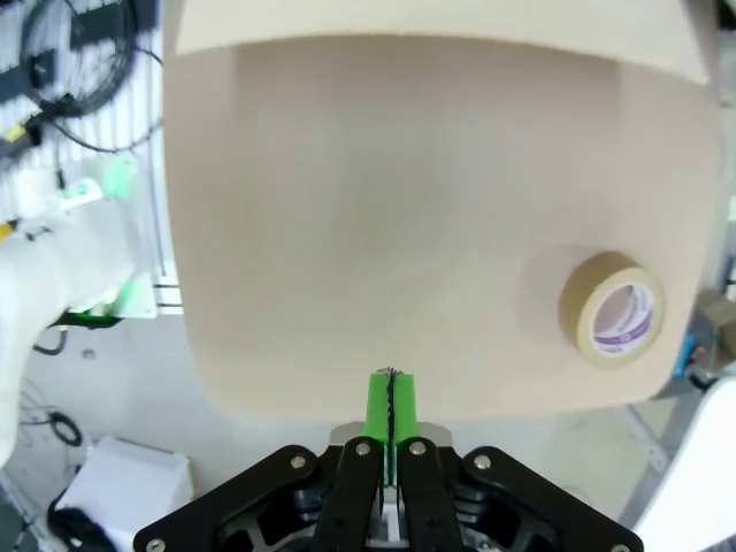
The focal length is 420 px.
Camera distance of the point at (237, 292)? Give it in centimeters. 40
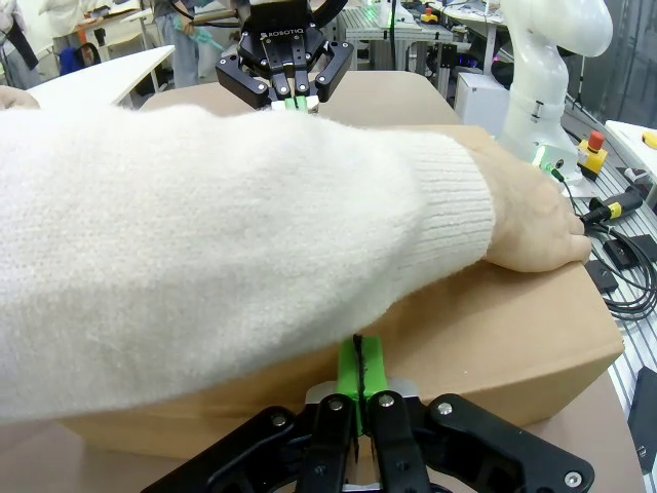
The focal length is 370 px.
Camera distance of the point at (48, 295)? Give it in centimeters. 7
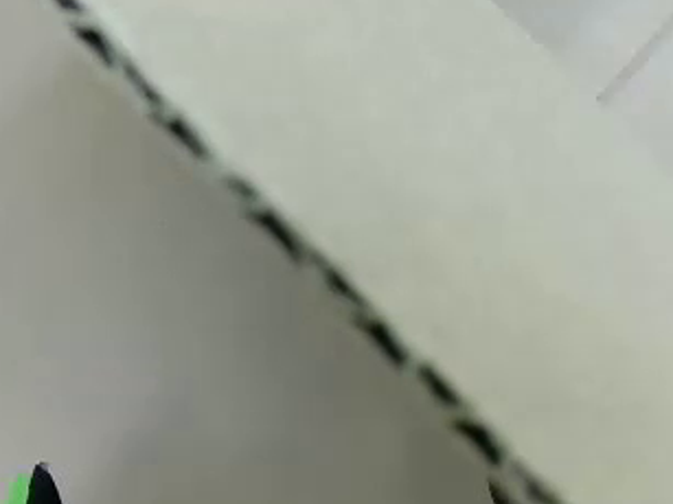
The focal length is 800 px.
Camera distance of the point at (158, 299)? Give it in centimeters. 25
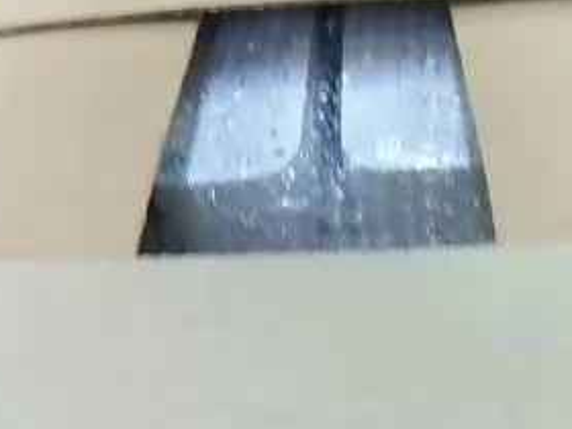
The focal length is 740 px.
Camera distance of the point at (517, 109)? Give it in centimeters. 24
